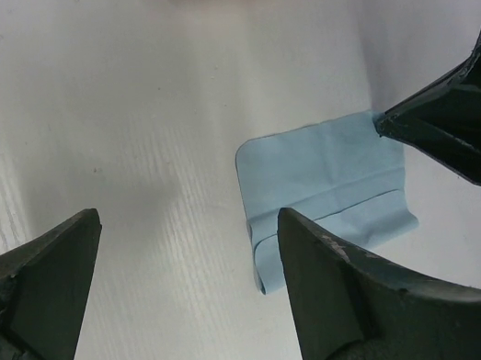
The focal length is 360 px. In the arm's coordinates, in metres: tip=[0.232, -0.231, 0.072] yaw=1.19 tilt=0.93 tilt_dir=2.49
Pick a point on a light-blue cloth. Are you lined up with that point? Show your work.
Light-blue cloth: pixel (338, 173)
Where the gripper would land if it went straight down: (152, 204)
Gap right in the picture ≈ 0.132 m
Gap up in the picture ≈ 0.017 m
Picture right, in the arm's axes = (cos(yaw), sin(yaw)) = (cos(1.19), sin(1.19)) = (0.372, 0.928)
Picture up, in the arm's axes = (-sin(yaw), cos(yaw)) = (-0.928, 0.372)
Move = gap right × picture right + gap up × picture up = 0.132 × (0.372, 0.928) + 0.017 × (-0.928, 0.372) = (0.033, 0.129) m
Target = tip + move = (0.232, -0.231) + (0.033, 0.129) = (0.265, -0.102) m
Length of the move = √(0.033² + 0.129²) = 0.133 m
Lined up (within 0.02 m)? 0.133 ≥ 0.02, so no
